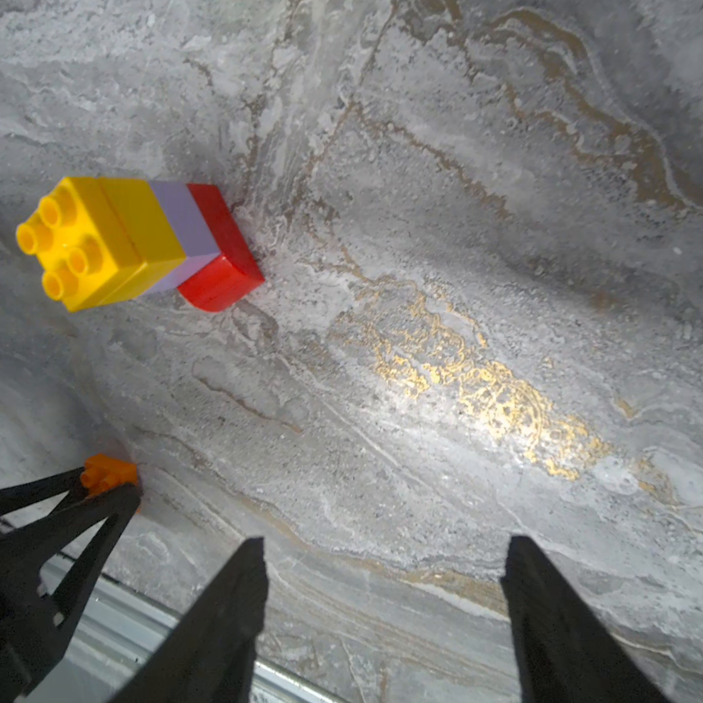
three-part fingertip move to the block at (179, 208): left 85 mm; up 51 mm; forward 105 mm
